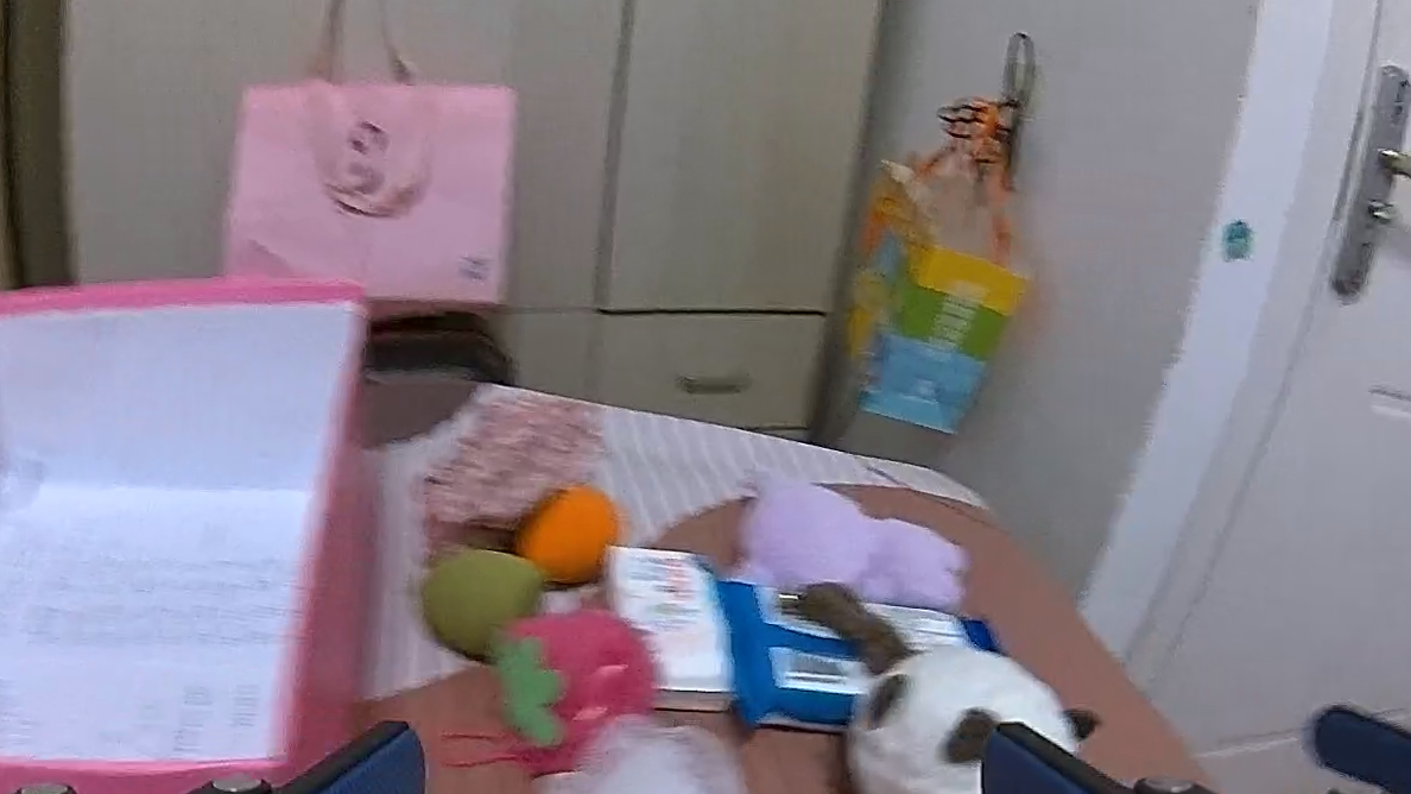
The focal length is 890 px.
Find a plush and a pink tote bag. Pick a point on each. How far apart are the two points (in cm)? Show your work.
Plush: at (802, 533), depth: about 38.9 cm
Pink tote bag: at (379, 183), depth: about 86.5 cm
Offset across the image: about 53.7 cm
Depth offset = 86.5 - 38.9 = 47.6 cm
Straight-line distance = sqrt(offset across the image^2 + depth offset^2) = sqrt(53.7^2 + 47.6^2) = 71.8 cm
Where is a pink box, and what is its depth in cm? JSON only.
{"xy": [76, 548], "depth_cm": 33.5}
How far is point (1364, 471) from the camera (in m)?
0.743
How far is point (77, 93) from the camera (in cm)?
76.1
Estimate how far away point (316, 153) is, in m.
0.841
